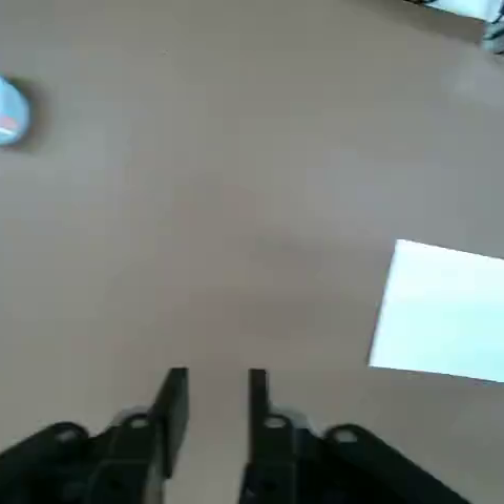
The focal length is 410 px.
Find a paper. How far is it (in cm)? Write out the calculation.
Location: (462, 314)
Opposite edges: (452, 374), (475, 255)
Span in the image = √((475 − 452)² + (374 − 255)²) = 121 px
Real span ≈ 20.7 cm
Depth = focal length × real span / span in the image = 410 × 20.7 / 121 = 70.1 cm
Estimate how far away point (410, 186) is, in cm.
62.9
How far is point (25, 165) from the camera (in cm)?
52.6
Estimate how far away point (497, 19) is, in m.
0.597
